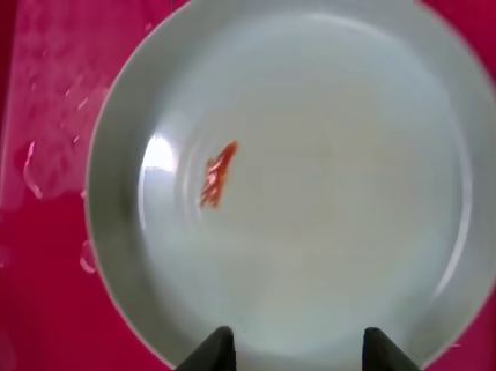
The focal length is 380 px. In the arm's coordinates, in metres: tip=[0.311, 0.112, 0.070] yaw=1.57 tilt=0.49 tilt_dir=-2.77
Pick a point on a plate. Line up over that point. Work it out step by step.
Plate: pixel (302, 184)
Spot straight below the gripper: (330, 289)
Offset right in the image ≈ -0.013 m
Offset up in the image ≈ 0.047 m
Image right, in the arm's axes = (cos(yaw), sin(yaw)) = (cos(1.57), sin(1.57)) = (0.001, 1.000)
Image up, in the arm's axes = (-sin(yaw), cos(yaw)) = (-1.000, 0.001)
Move = offset right × image right + offset up × image up = -0.013 × (0.001, 1.000) + 0.047 × (-1.000, 0.001) = (-0.047, -0.013) m
New position = tip + move = (0.311, 0.112) + (-0.047, -0.013) = (0.264, 0.099) m
Length of the move = √((-0.047)² + (-0.013)²) = 0.049 m
Lined up before the move (within 0.02 m)? 0.049 ≥ 0.02, so no
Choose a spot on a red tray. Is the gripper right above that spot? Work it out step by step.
Red tray: pixel (1, 231)
Spot straight below the gripper: (330, 289)
Offset right in the image ≈ -0.192 m
Offset up in the image ≈ 0.022 m
Image right, in the arm's axes = (cos(yaw), sin(yaw)) = (cos(1.57), sin(1.57)) = (0.001, 1.000)
Image up, in the arm's axes = (-sin(yaw), cos(yaw)) = (-1.000, 0.001)
Move = offset right × image right + offset up × image up = -0.192 × (0.001, 1.000) + 0.022 × (-1.000, 0.001) = (-0.022, -0.192) m
New position = tip + move = (0.311, 0.112) + (-0.022, -0.192) = (0.289, -0.080) m
Length of the move = √((-0.022)² + (-0.192)²) = 0.193 m
Lined up (within 0.02 m)? 0.193 ≥ 0.02, so no
